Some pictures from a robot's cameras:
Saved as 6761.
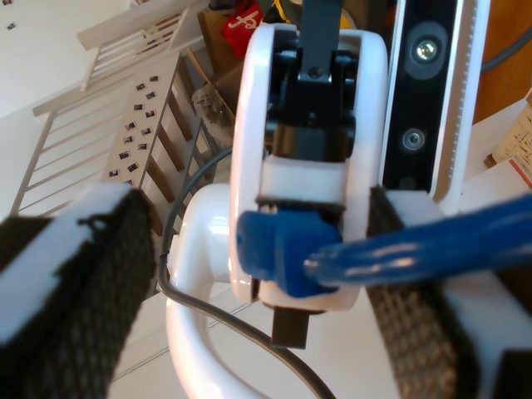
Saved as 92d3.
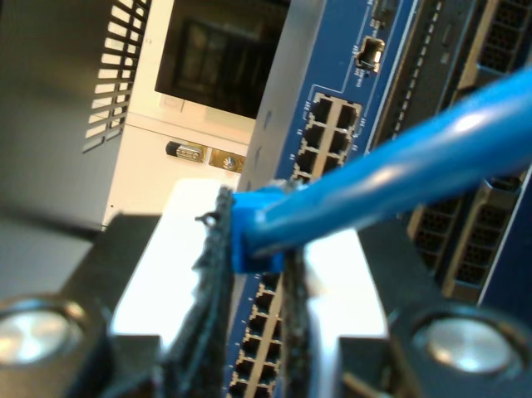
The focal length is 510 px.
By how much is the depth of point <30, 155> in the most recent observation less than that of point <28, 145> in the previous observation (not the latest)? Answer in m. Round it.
3.1 metres
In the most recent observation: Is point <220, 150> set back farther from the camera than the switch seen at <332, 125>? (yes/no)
yes
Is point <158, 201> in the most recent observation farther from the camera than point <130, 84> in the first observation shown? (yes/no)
no
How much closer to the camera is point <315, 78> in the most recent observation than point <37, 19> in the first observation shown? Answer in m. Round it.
2.9 metres
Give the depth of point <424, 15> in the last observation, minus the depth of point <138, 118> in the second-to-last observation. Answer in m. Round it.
-3.4 metres
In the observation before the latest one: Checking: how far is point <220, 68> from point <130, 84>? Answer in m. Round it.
~0.7 metres
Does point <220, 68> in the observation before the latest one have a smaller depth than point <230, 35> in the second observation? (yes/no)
no
